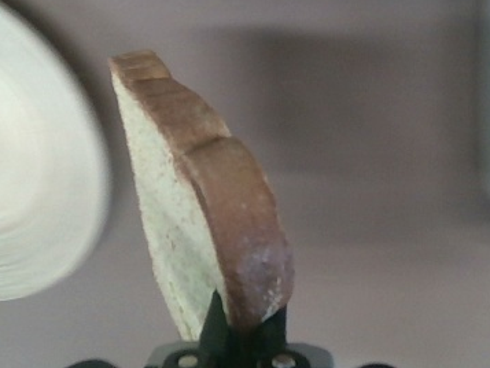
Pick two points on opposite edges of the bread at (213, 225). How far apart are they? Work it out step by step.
Physical size ≈ 7.4 cm
Edge pixels: (179, 83), (239, 332)
Apparent size = √((239 − 179)² + (332 − 83)²) = 256 px
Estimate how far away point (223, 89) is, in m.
0.428
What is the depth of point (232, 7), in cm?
40.1
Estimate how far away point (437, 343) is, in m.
0.509
